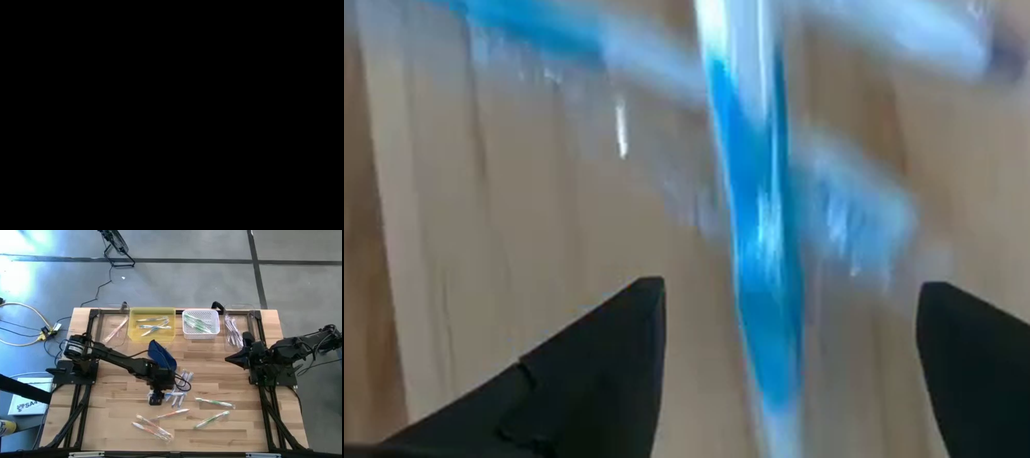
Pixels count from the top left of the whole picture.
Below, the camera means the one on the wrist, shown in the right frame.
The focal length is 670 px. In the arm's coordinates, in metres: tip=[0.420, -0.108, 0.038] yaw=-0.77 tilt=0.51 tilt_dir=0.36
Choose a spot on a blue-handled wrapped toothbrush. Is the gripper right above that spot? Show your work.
Blue-handled wrapped toothbrush: at (745, 222)
Where the gripper would land: (771, 319)
Gap right in the image ≈ -0.007 m
Gap up in the image ≈ 0.017 m
Image right, in the arm's axes = (cos(yaw), sin(yaw)) = (cos(-0.77), sin(-0.77)) = (0.718, -0.696)
Image up, in the arm's axes = (-sin(yaw), cos(yaw)) = (0.696, 0.718)
Move = gap right × image right + gap up × image up = -0.007 × (0.718, -0.696) + 0.017 × (0.696, 0.718) = (0.007, 0.017) m
Goal = tip + move = (0.420, -0.108) + (0.007, 0.017) = (0.427, -0.091) m
Distance to move = √(0.007² + 0.017²) = 0.018 m
Lined up (within 0.02 m)? 0.018 < 0.02, so yes
